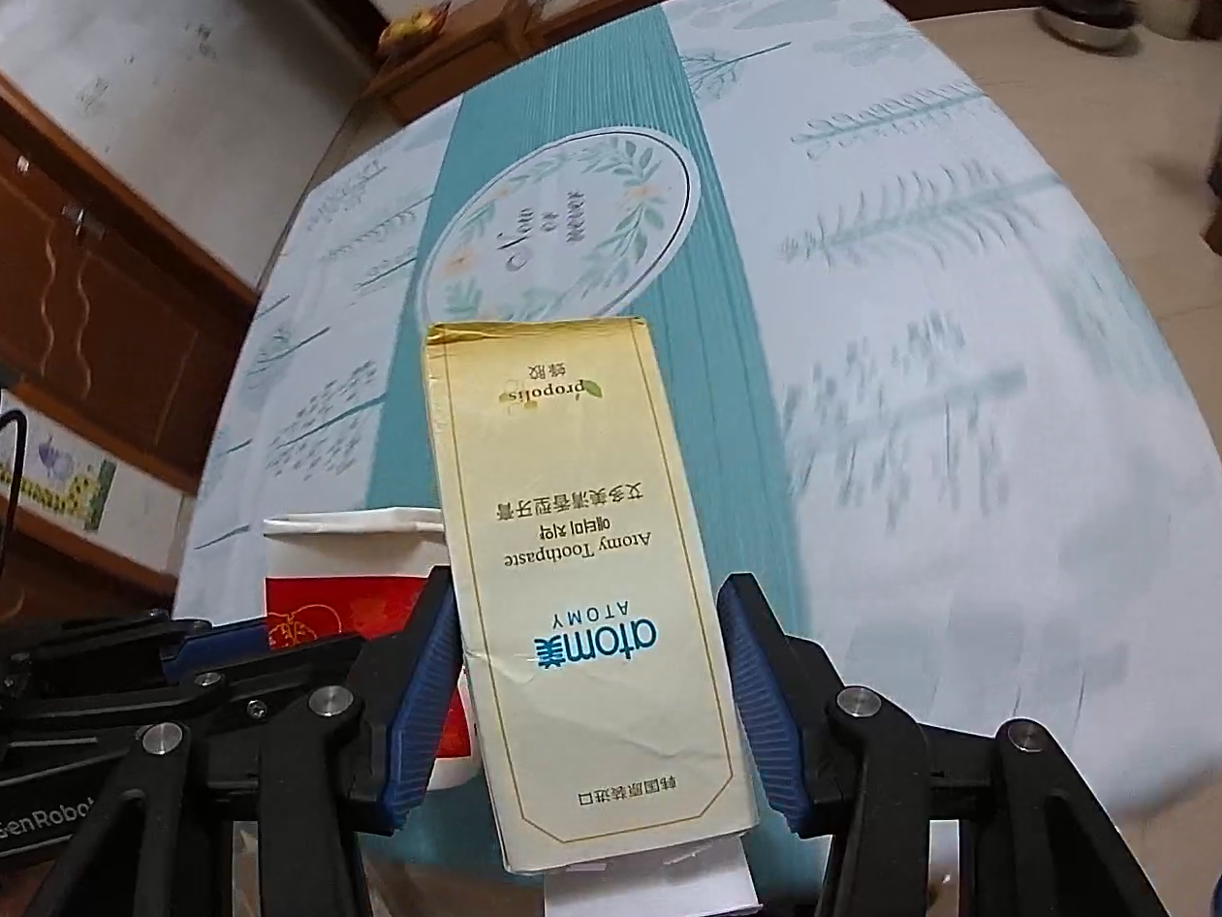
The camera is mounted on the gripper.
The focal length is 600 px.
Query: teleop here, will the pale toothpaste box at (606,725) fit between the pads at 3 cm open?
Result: No.
